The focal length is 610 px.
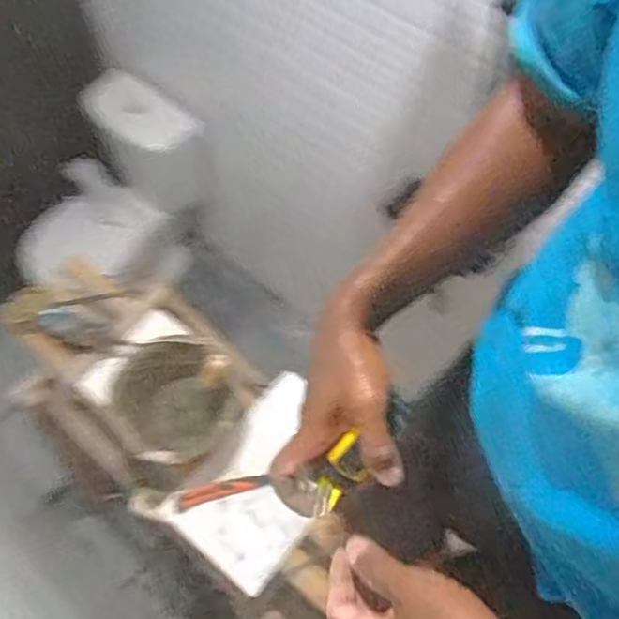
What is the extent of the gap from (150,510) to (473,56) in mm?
1084

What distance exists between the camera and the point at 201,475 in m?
1.18

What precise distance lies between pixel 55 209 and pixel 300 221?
75.4cm

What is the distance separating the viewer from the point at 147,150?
187.4 cm

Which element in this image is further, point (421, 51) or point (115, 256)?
point (115, 256)

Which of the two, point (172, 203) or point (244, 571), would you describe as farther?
point (172, 203)

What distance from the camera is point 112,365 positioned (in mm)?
1247

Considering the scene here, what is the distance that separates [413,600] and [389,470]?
7.9 cm

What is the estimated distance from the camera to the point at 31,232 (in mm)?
1850

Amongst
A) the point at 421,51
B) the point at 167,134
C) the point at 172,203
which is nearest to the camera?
the point at 421,51

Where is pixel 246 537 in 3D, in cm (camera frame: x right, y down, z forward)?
(-11.8, 42.5, 114.3)

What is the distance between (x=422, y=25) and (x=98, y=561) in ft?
5.86

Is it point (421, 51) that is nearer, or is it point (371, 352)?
point (371, 352)

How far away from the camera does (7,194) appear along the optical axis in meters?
1.78

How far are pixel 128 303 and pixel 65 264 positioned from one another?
0.65m

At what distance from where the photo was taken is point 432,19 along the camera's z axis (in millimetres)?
1105

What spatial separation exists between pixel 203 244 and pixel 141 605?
1.20m

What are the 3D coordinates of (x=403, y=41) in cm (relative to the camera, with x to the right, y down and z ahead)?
(18.4, -52.3, 119.9)

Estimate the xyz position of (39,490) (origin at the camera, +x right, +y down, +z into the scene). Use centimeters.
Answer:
(-88.3, 59.5, 201.1)

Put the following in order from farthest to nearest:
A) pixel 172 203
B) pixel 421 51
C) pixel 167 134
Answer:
1. pixel 172 203
2. pixel 167 134
3. pixel 421 51

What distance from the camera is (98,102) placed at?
1.67 metres

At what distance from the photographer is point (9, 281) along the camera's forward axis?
2076mm

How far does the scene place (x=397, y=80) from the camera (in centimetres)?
134.4
